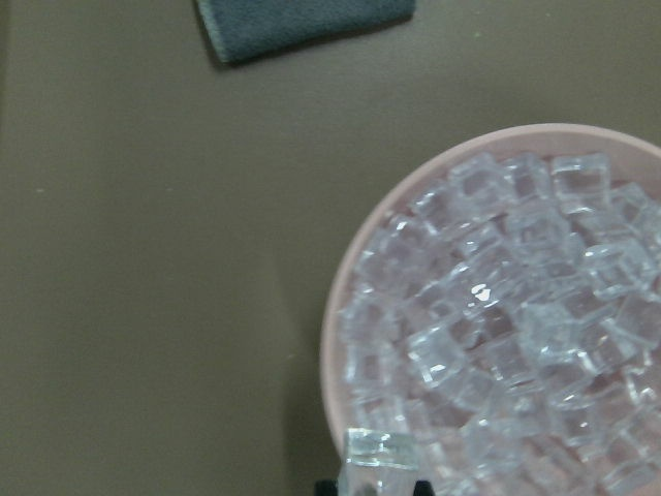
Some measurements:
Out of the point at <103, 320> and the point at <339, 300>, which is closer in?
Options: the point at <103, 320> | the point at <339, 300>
the point at <339, 300>

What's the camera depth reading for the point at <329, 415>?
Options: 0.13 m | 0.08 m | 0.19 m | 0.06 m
0.19 m

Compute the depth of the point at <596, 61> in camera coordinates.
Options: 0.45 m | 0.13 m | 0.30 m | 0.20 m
0.30 m

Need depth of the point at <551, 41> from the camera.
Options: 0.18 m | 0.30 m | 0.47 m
0.30 m

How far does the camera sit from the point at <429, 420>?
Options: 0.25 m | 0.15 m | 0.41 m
0.25 m

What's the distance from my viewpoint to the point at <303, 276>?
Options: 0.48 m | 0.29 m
0.29 m

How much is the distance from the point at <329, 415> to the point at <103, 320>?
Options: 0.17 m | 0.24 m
0.17 m

